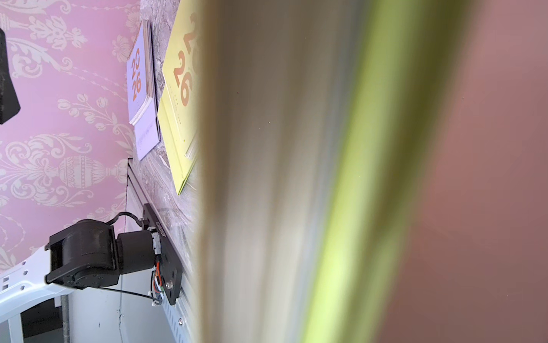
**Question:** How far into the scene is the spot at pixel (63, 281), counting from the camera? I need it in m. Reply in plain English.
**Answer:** The spot at pixel (63, 281) appears at a camera distance of 0.313 m.

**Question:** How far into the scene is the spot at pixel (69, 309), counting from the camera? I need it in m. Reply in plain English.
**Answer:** The spot at pixel (69, 309) appears at a camera distance of 0.722 m.

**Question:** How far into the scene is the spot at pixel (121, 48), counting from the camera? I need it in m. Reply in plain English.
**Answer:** The spot at pixel (121, 48) appears at a camera distance of 0.555 m.

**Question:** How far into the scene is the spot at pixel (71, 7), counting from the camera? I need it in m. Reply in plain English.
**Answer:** The spot at pixel (71, 7) appears at a camera distance of 0.479 m.

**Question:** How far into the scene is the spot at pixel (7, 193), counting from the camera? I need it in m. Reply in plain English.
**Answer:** The spot at pixel (7, 193) appears at a camera distance of 0.500 m.

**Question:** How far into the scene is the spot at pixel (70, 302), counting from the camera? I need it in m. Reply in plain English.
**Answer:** The spot at pixel (70, 302) appears at a camera distance of 0.717 m.

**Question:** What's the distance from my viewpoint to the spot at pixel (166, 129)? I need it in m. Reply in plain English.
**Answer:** The spot at pixel (166, 129) has a depth from the camera of 0.385 m.

